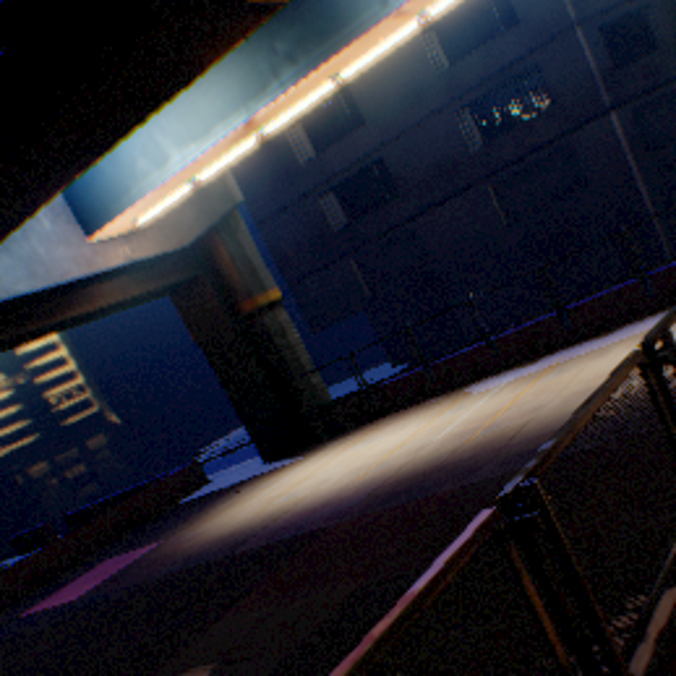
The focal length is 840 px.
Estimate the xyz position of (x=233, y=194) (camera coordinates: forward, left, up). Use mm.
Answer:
(27399, 2930, 4138)

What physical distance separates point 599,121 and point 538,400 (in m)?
16.9

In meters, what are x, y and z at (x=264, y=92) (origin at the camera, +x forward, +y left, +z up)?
(18.59, 1.30, 4.84)

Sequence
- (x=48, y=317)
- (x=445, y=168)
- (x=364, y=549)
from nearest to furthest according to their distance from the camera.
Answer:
(x=364, y=549)
(x=48, y=317)
(x=445, y=168)

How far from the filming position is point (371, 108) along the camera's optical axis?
116ft

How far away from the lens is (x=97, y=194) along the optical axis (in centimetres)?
2231

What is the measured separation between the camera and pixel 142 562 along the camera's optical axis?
2142cm

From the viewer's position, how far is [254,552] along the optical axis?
52.8ft

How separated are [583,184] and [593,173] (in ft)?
2.30

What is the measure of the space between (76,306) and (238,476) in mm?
8418

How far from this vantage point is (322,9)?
17.3 meters

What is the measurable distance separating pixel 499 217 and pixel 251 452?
15436 millimetres

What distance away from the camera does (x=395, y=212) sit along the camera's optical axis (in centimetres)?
3596

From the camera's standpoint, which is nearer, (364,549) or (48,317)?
(364,549)

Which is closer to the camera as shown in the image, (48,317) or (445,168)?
(48,317)

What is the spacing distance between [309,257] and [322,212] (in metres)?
2.20

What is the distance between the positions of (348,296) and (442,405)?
16.8 m

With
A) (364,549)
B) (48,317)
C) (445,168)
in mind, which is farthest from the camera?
(445,168)

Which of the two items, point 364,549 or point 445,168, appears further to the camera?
point 445,168

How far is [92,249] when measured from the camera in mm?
22954

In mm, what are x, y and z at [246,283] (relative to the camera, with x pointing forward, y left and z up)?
(27190, 2601, 1485)

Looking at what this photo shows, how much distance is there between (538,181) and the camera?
32252mm

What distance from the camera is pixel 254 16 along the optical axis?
13.6 m
